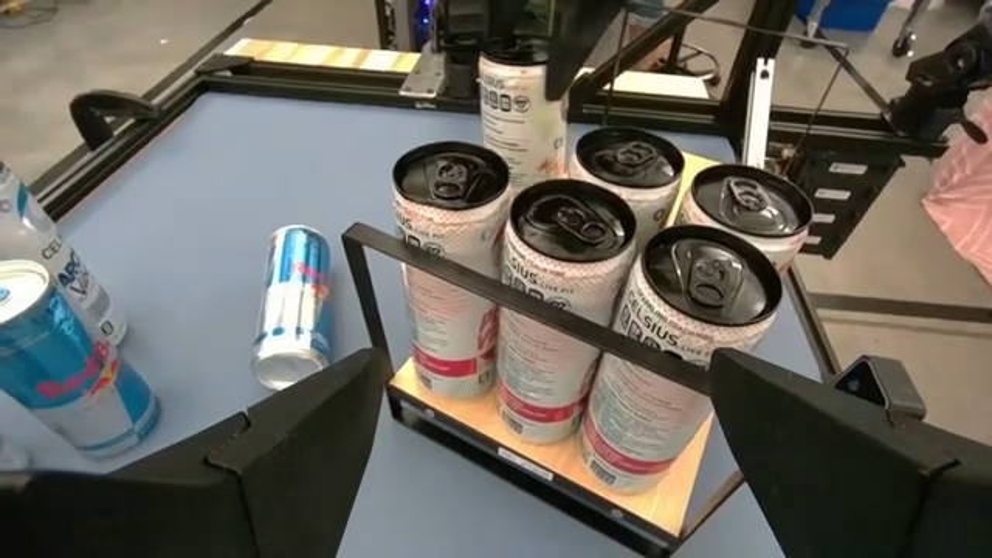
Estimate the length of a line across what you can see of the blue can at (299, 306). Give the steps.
True size ~ 4.8 cm
Edges: (261, 306), (329, 306)
Apparent size = 329 - 261 = 68 px
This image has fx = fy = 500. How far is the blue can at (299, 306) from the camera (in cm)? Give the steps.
Depth = focal length * true size / apparent size = 500 * 4.8 / 68 = 35.3 cm
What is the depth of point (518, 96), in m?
0.317
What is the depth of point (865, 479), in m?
0.067
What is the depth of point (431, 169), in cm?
23.5
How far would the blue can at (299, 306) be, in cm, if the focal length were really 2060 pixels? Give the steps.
Depth = focal length * true size / apparent size = 2060 * 4.8 / 68 = 145.4 cm
